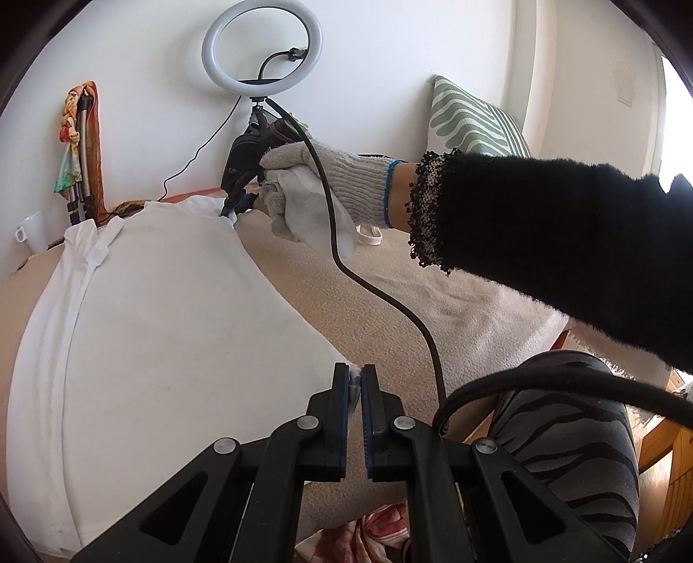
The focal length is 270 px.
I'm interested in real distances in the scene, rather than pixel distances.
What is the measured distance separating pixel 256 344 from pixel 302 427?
0.122m

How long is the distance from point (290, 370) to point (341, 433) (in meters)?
0.103

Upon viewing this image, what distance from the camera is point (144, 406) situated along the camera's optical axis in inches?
4.92

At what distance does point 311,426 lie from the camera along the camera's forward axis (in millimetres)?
76

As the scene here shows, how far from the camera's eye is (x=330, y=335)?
8.08 inches

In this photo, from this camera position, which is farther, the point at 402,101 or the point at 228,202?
the point at 402,101

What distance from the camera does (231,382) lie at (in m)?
0.156

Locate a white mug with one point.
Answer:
[33, 230]

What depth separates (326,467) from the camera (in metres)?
0.063

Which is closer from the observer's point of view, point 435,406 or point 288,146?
point 435,406

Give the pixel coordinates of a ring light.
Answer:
[261, 47]

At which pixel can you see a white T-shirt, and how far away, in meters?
(151, 311), 0.190 meters

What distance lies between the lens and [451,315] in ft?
0.798

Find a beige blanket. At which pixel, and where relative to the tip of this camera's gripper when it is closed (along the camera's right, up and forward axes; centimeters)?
(375, 325), offset (2.2, 1.3, 9.1)

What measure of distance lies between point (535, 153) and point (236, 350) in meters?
1.628

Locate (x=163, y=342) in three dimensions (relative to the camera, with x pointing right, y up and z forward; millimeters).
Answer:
(-145, -33, 168)

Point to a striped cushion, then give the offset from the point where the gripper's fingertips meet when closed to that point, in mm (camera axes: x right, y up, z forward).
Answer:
(471, 117), offset (383, 606, 494)

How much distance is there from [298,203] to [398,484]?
0.752 feet

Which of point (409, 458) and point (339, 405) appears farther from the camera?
point (339, 405)

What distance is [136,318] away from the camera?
18.1cm

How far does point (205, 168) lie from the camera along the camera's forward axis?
50.0cm

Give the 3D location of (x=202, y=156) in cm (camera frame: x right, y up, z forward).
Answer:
(-33.8, 32.6, 47.7)
